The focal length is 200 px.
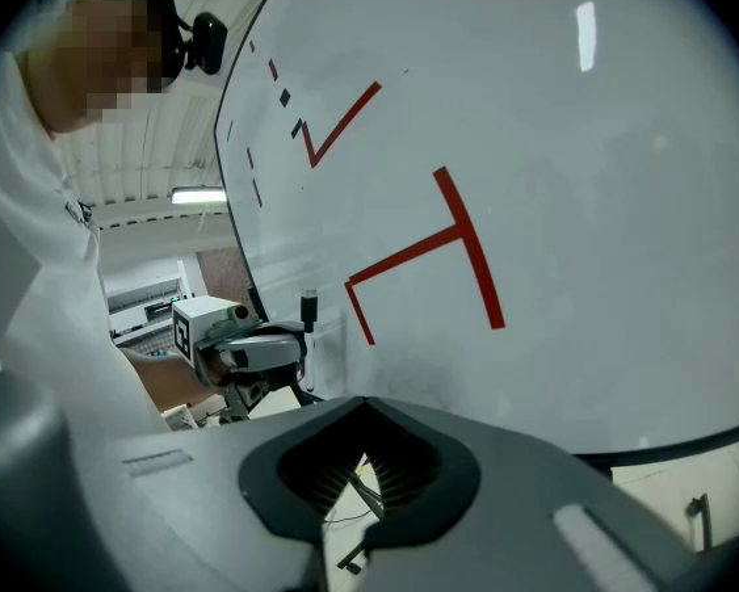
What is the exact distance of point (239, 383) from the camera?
0.21 m

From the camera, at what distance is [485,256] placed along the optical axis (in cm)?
12.4

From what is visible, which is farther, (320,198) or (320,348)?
(320,348)

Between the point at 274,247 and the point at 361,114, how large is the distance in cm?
26.0

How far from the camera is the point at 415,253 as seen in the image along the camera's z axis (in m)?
0.16

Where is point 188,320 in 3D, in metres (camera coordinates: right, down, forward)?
(-0.201, 0.027, 0.174)

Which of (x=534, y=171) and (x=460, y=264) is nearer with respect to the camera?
(x=534, y=171)

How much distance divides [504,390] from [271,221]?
39.6 cm

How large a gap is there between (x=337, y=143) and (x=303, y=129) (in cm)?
7.2

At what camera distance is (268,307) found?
0.46 meters

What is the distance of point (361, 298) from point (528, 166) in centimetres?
18.6

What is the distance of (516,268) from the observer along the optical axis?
0.11 m

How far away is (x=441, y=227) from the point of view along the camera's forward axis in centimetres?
13.7

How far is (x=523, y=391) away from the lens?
0.417 ft

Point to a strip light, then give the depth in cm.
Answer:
(194, 197), 151.9 cm

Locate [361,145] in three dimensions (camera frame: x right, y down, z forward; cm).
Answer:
(-0.7, -13.8, 15.6)

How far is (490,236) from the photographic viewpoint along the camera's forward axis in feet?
0.38

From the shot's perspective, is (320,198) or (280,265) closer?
(320,198)
